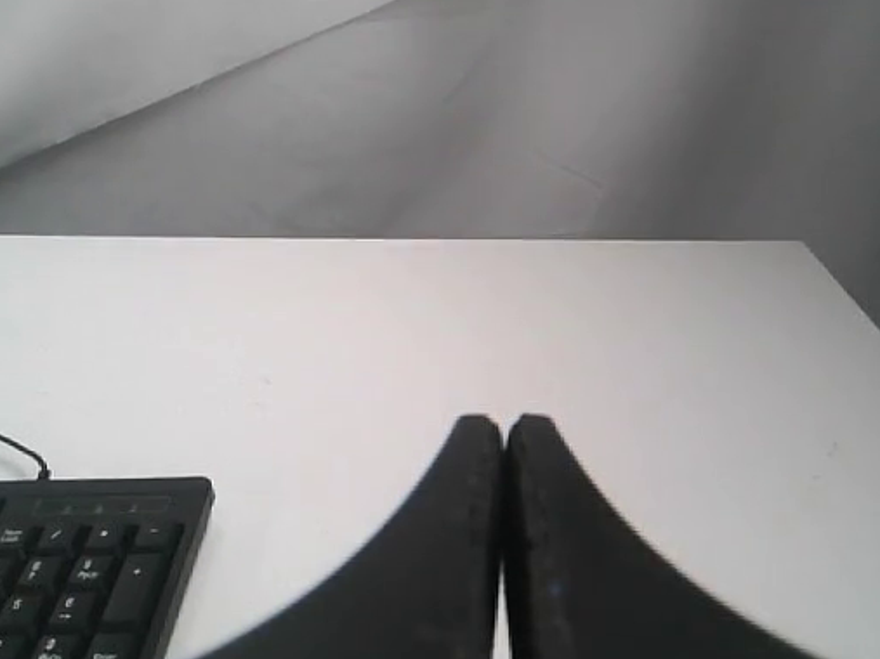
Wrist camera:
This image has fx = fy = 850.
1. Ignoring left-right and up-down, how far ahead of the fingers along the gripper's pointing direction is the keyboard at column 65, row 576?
About 18.1 cm
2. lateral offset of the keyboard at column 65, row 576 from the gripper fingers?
Left: 16.9 cm
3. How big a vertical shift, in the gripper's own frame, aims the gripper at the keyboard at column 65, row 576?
Down: 15.5 cm
